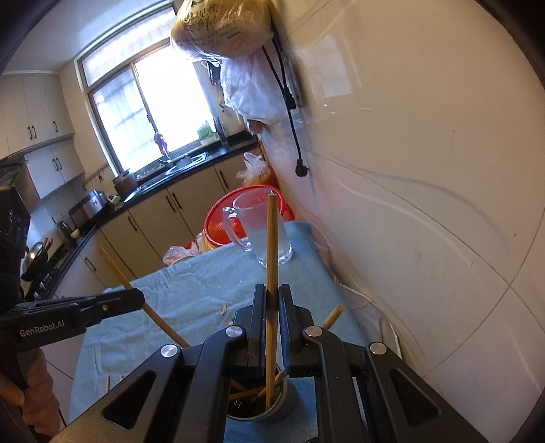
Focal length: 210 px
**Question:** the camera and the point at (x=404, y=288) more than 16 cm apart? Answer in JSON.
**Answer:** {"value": true}

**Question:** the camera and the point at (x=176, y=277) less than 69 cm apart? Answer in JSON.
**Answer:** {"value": true}

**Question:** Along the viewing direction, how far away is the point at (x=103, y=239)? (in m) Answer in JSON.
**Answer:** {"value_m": 1.32}

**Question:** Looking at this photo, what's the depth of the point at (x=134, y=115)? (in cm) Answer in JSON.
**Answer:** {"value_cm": 147}

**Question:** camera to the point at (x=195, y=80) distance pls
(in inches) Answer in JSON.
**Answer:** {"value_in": 56}

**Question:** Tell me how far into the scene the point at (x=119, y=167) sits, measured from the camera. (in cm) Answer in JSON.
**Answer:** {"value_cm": 166}

